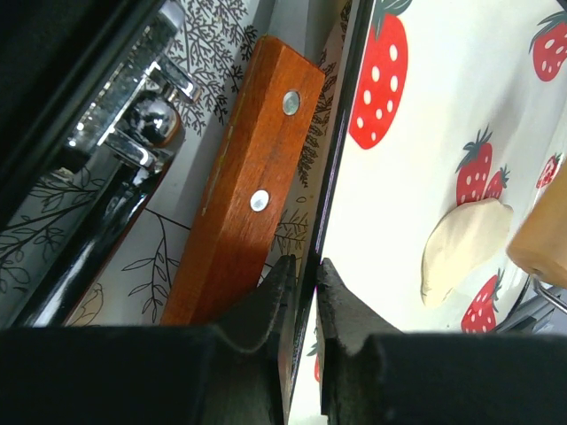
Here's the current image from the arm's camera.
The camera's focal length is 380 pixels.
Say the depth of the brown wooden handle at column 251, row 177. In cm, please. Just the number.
11

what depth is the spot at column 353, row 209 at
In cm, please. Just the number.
17

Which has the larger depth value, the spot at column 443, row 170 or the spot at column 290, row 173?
spot at column 443, row 170

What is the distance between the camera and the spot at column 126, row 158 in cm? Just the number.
7

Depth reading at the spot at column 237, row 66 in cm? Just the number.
11

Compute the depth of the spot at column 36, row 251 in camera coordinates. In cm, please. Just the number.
9

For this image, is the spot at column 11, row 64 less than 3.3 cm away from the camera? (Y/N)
N.

